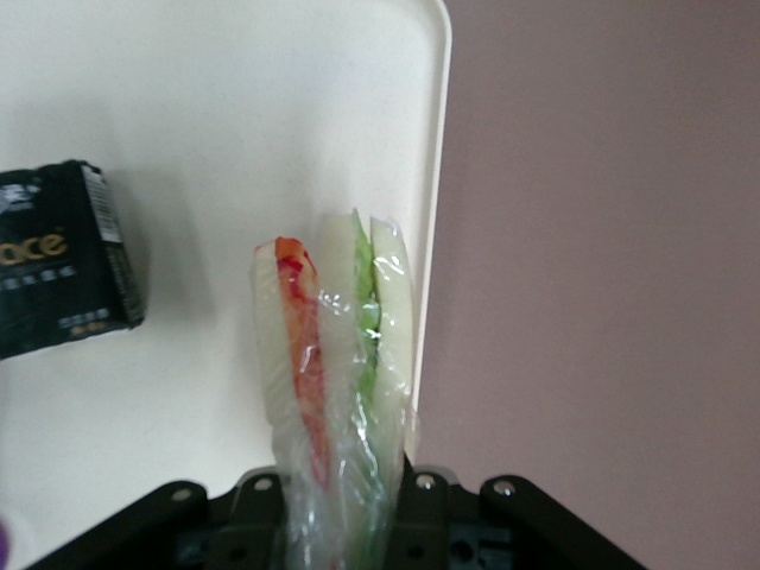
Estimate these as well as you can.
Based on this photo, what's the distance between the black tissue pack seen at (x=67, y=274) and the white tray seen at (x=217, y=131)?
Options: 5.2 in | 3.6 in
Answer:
3.6 in
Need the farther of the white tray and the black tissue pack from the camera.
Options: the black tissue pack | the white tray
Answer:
the white tray
